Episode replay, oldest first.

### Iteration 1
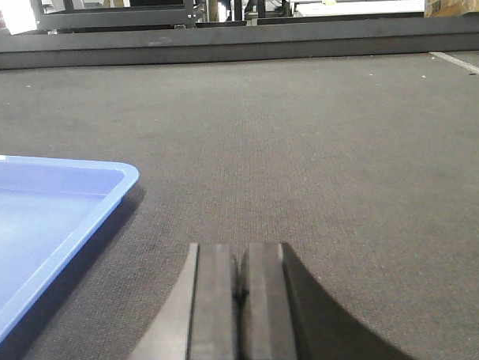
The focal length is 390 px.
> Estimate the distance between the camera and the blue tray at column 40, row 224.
about 32.6 centimetres
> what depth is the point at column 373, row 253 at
about 32.0 centimetres
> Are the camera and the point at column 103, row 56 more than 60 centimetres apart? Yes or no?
yes

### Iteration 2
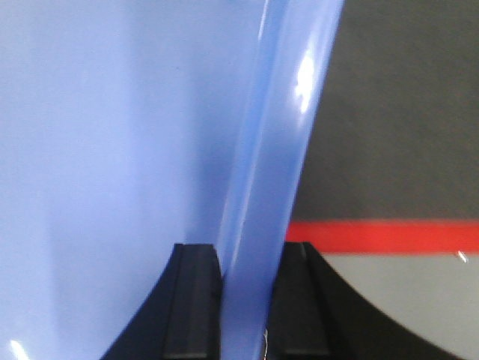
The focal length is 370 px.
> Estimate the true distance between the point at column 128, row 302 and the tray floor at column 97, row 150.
about 6.9 centimetres
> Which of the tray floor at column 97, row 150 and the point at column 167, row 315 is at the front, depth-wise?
the point at column 167, row 315
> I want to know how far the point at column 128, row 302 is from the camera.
about 16.6 centimetres
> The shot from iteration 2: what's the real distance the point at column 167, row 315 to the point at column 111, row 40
about 11.8 centimetres
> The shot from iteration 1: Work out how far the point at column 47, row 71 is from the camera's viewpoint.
about 102.3 centimetres
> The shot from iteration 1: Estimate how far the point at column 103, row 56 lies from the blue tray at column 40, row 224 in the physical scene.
about 83.4 centimetres
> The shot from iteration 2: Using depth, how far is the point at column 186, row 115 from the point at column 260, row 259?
about 7.9 centimetres
